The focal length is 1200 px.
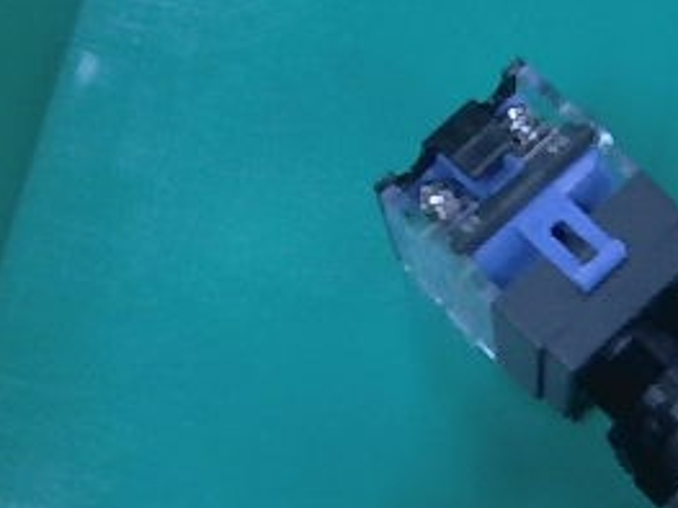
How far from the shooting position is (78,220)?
0.686ft

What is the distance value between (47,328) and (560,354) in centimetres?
9.0

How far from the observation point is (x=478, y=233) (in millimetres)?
167

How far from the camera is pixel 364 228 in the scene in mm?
206

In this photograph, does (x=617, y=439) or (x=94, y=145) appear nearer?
(x=617, y=439)

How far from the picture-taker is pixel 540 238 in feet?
0.546

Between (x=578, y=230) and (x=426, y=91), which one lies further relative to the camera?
(x=426, y=91)

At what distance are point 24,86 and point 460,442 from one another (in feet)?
0.313

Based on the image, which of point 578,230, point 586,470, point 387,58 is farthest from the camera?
point 387,58

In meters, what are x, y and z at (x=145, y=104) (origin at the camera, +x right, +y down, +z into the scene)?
(-0.033, -0.026, 0.214)

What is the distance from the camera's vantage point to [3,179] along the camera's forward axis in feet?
0.684

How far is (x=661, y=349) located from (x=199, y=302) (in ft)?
0.260

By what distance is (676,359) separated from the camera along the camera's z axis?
0.163 meters

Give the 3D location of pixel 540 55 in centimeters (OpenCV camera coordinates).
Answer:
(3.5, -3.4, 21.1)

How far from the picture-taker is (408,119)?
0.210m

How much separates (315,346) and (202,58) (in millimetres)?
55

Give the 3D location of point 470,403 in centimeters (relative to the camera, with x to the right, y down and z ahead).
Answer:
(2.2, 2.5, 19.7)

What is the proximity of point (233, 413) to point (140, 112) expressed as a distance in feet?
0.182

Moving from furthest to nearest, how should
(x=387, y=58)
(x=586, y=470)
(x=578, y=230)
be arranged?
(x=387, y=58) > (x=586, y=470) > (x=578, y=230)

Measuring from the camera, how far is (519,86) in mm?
177

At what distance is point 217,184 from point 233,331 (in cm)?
2.6

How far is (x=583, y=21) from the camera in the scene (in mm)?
212

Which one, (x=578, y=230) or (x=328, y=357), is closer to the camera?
(x=578, y=230)
